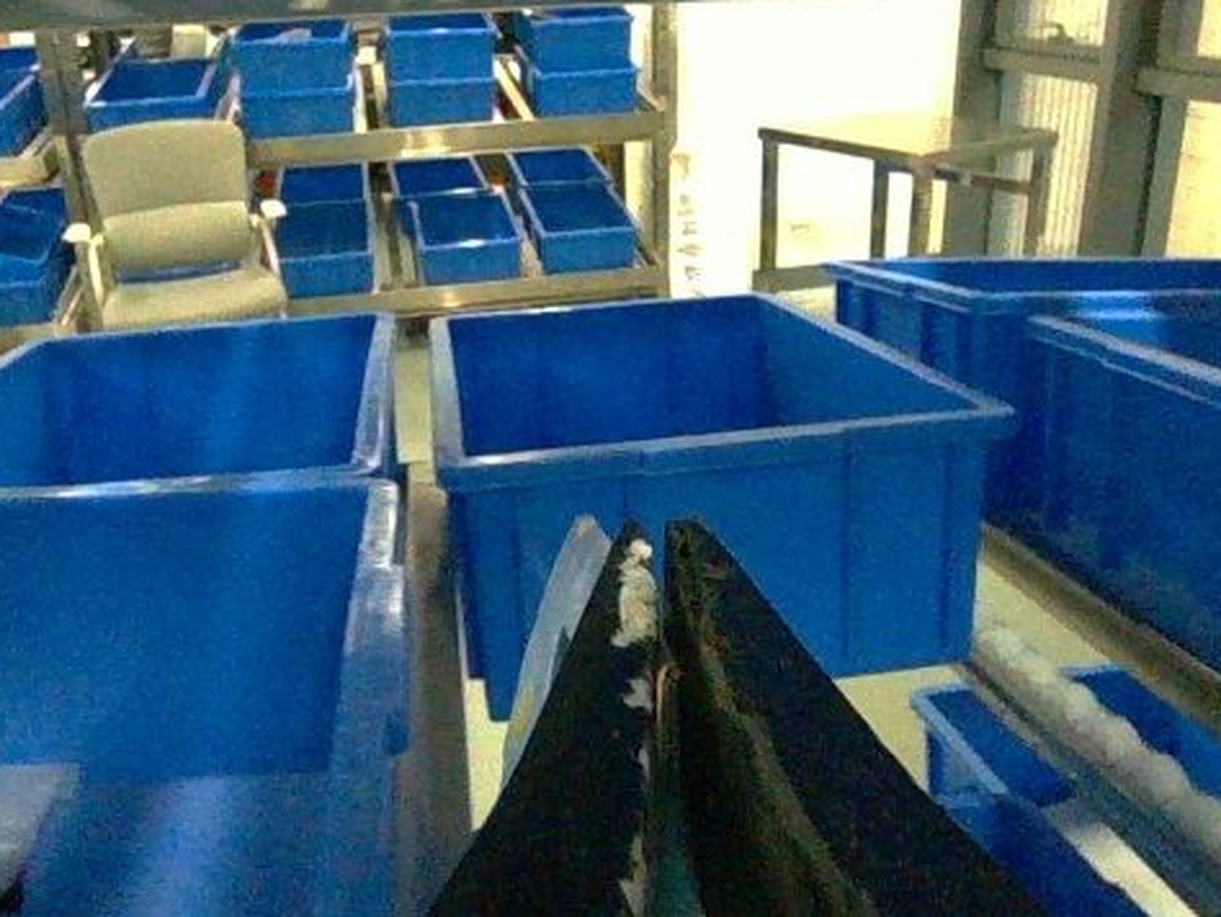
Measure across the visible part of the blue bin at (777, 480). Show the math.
True span ≈ 33.2 cm
Edge pixels: (451, 521), (982, 455)
Span in pixels = sqrt((982 - 451)^2 + (521 - 455)^2) = 535 px
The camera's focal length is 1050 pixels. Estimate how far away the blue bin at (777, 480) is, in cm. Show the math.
Distance = focal length * true span / span in pixels = 1050 * 33.2 / 535 = 65.2 cm
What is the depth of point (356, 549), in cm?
55.4
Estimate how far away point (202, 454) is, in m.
0.963
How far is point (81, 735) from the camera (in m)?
0.554
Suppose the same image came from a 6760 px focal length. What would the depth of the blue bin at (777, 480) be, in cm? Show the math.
Distance = focal length * true span / span in pixels = 6760 * 33.2 / 535 = 419.5 cm
